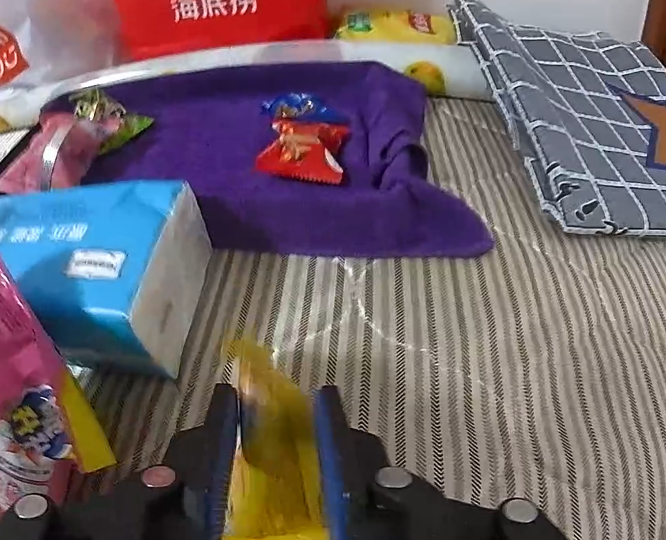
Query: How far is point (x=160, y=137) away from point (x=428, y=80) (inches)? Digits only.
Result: 9.7
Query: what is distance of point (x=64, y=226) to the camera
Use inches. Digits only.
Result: 6.6
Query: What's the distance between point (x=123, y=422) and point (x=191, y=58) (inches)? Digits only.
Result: 13.6
